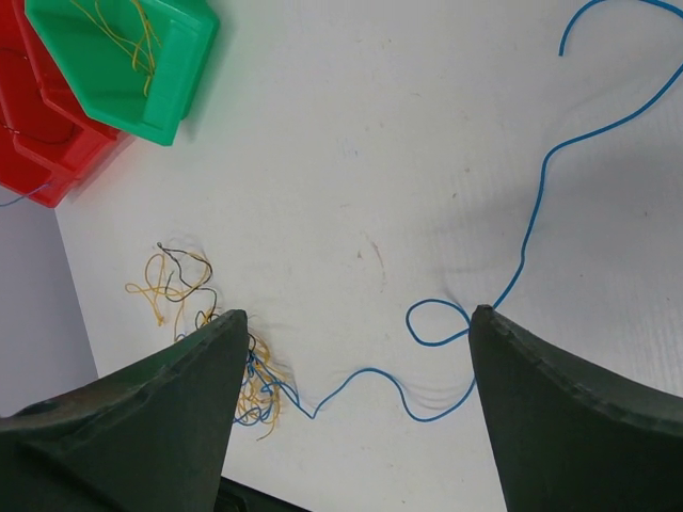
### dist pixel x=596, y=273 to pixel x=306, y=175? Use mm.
Just about 208 millimetres.

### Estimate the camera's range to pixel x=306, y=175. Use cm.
It's roughly 34.7 centimetres from the lens.

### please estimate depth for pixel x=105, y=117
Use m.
The depth is 0.392 metres.

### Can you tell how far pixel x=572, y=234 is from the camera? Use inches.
Close to 9.0 inches.

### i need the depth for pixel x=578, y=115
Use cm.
I'd estimate 21.6 centimetres.

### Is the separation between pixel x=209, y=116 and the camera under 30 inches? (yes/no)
Yes.

